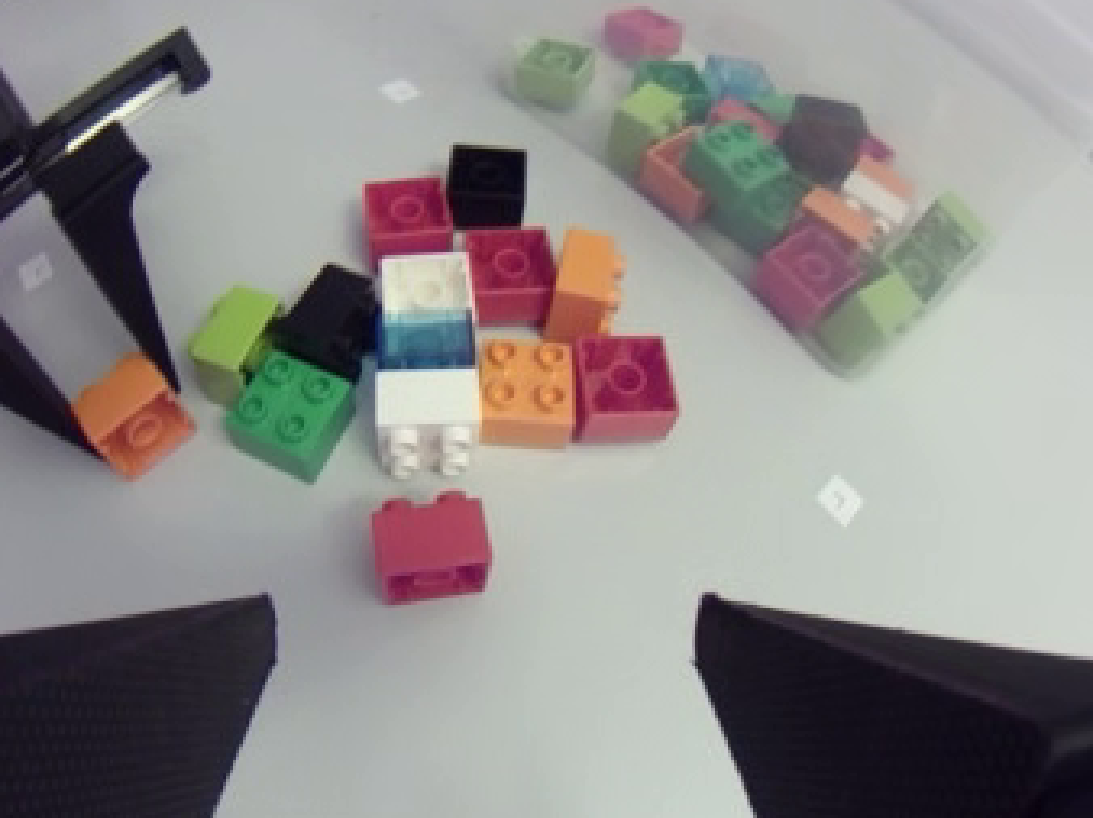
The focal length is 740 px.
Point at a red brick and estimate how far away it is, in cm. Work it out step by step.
Pixel: (431, 548)
Edges: (374, 554), (490, 541)
Span in pixels = sqrt((490 - 374)^2 + (554 - 541)^2) = 117 px
Physical span ≈ 3.2 cm
Depth = focal length * physical span / span in pixels = 740 * 3.2 / 117 = 20.2 cm
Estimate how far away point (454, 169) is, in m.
0.287
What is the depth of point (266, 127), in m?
0.329
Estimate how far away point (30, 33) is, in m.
0.381
